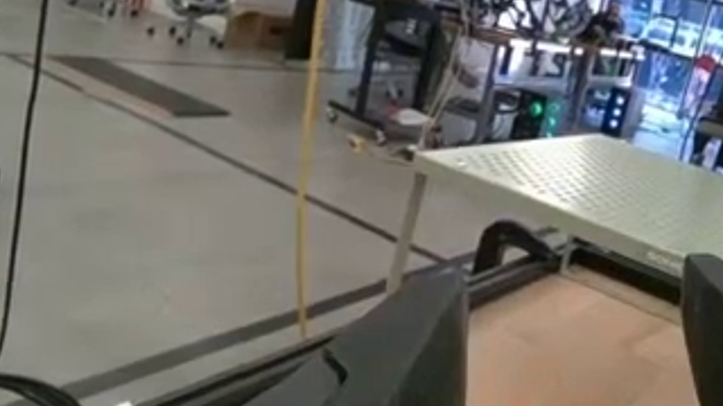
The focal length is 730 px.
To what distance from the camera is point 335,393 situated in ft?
0.227

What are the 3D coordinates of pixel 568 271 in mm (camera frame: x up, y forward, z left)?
(-73, 747, -216)

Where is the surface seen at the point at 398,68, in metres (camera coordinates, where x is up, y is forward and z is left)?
(0.900, 4.895, -0.260)

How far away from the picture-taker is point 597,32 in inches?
178.83

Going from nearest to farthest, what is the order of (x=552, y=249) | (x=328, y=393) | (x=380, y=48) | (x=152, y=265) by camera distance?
1. (x=328, y=393)
2. (x=552, y=249)
3. (x=152, y=265)
4. (x=380, y=48)

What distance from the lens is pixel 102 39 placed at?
5743mm

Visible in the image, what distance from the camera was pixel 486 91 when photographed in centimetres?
463.1

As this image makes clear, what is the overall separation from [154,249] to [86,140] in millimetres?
1226

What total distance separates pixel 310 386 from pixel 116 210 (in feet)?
9.963

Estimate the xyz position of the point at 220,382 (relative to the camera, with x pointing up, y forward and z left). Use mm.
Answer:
(-101, 445, 77)

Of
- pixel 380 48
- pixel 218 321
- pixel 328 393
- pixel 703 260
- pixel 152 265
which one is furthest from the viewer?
pixel 380 48

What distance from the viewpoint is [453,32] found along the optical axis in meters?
4.497

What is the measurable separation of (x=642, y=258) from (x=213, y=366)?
1820 mm

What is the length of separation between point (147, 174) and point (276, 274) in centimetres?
102.3

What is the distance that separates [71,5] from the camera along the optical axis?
20.312ft

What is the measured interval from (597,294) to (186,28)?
5559 millimetres

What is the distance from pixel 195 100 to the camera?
477.8cm

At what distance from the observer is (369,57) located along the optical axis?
4654mm

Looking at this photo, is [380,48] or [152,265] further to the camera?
[380,48]

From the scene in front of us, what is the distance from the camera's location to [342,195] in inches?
144.56

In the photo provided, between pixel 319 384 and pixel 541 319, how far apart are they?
1.928ft

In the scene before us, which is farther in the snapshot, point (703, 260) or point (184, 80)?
point (184, 80)

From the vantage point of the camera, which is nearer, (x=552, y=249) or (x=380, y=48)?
(x=552, y=249)
